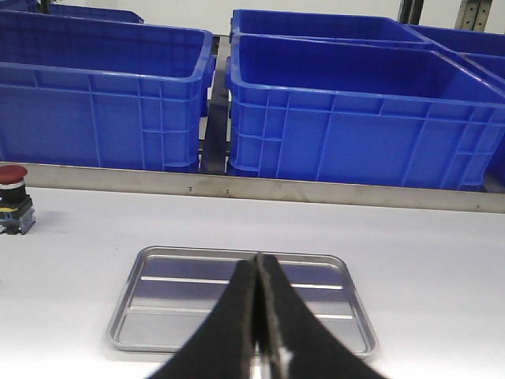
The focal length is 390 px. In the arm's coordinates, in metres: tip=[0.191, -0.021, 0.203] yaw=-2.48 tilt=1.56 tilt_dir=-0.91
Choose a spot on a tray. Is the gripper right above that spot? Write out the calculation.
Tray: at (173, 291)
Where the gripper would land: below the image
Offset right in the image ≈ -0.068 m
Offset up in the image ≈ 0.232 m
Image right, in the arm's axes = (cos(yaw), sin(yaw)) = (cos(-2.48), sin(-2.48)) = (-0.789, -0.614)
Image up, in the arm's axes = (-sin(yaw), cos(yaw)) = (0.614, -0.789)
Move = offset right × image right + offset up × image up = -0.068 × (-0.789, -0.614) + 0.232 × (0.614, -0.789) = (0.196, -0.141) m
Target = tip + move = (0.191, -0.021) + (0.196, -0.141) = (0.387, -0.162) m
Distance to move = √(0.196² + (-0.141)²) = 0.241 m
Lined up (within 0.02 m)? 0.241 ≥ 0.02, so no
